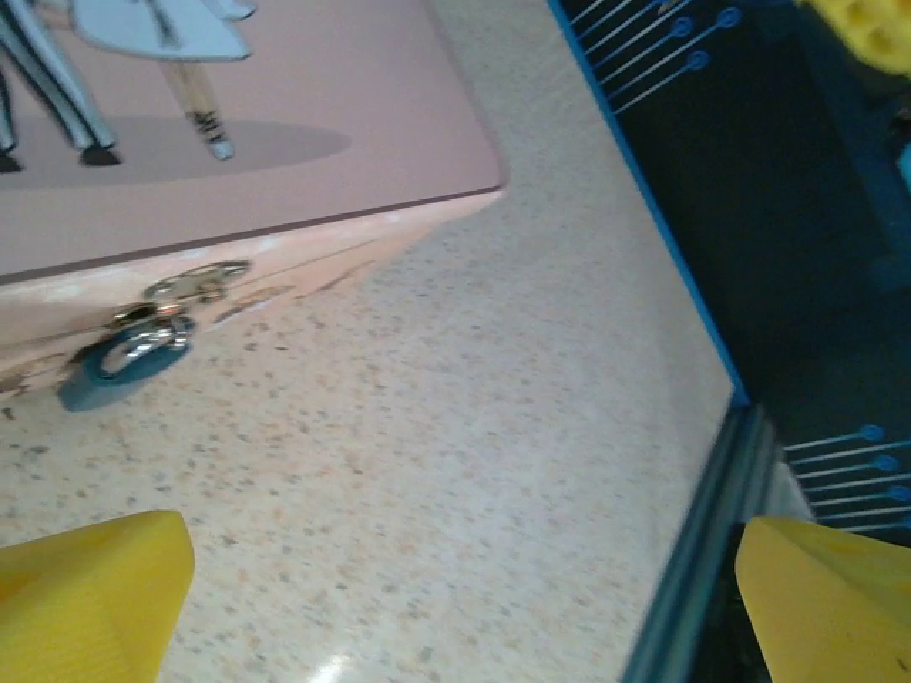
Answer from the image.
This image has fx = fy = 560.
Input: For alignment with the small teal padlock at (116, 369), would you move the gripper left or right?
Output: Left
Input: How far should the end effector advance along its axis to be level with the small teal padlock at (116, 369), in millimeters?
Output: Around 36 mm
